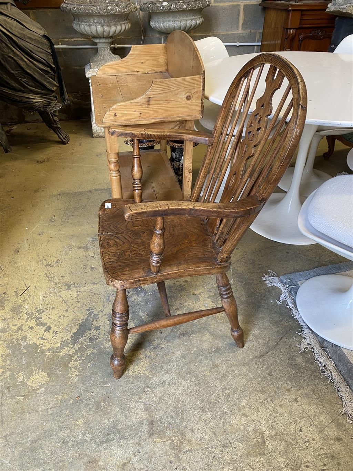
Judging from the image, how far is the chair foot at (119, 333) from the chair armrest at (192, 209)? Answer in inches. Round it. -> 21 in.
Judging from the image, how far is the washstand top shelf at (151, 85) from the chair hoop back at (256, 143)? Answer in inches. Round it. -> 32 in.
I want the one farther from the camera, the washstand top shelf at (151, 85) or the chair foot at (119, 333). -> The washstand top shelf.
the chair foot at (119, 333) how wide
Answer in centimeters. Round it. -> 6 cm.
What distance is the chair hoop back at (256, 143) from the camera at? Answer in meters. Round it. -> 1.64 m.
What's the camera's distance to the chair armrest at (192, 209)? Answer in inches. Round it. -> 58 in.
